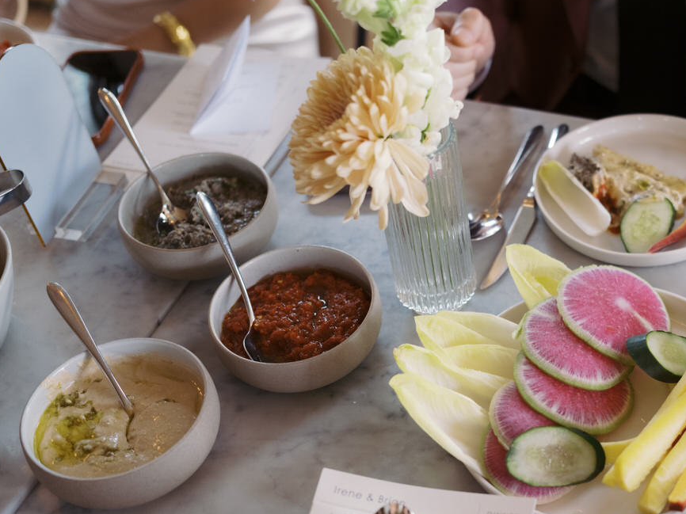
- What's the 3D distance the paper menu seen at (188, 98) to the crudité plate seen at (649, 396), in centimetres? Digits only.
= 55.8
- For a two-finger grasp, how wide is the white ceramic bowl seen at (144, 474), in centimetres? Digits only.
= 12.7
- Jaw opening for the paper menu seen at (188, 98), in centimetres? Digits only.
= 11.8
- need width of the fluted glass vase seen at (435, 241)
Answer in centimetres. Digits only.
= 6.0
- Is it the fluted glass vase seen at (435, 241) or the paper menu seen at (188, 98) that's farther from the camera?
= paper menu
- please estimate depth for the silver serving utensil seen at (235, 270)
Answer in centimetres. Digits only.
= 89.1
